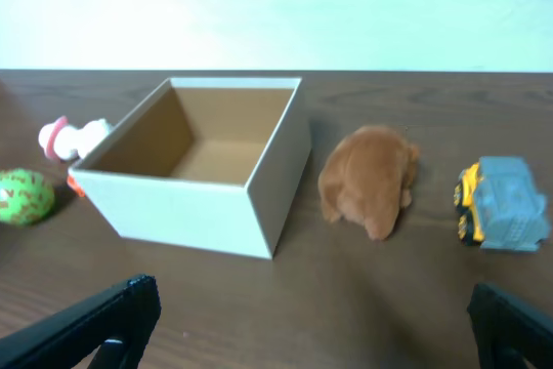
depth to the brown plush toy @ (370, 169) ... 0.31 m
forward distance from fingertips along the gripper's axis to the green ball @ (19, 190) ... 0.27 m
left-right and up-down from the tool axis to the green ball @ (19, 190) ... 0.34 m to the left / 0.09 m down
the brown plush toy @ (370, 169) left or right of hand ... right
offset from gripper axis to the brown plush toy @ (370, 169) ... 0.05 m to the right / 0.05 m down
